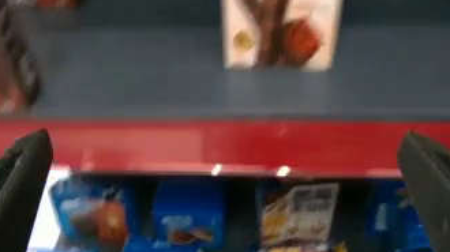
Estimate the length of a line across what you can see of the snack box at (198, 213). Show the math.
Physical size ≈ 11.3 cm
Opposite edges: (152, 213), (224, 213)
Size in the image = 224 − 152 = 72 px
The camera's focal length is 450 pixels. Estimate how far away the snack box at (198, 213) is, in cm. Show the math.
Distance from the camera = focal length × physical size / size in the image = 450 × 11.3 / 72 = 70.6 cm
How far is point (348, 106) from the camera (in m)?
0.329
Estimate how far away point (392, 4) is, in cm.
43.2
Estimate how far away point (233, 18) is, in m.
0.347
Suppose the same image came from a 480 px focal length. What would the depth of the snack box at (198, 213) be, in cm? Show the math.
Distance from the camera = focal length × physical size / size in the image = 480 × 11.3 / 72 = 75.3 cm
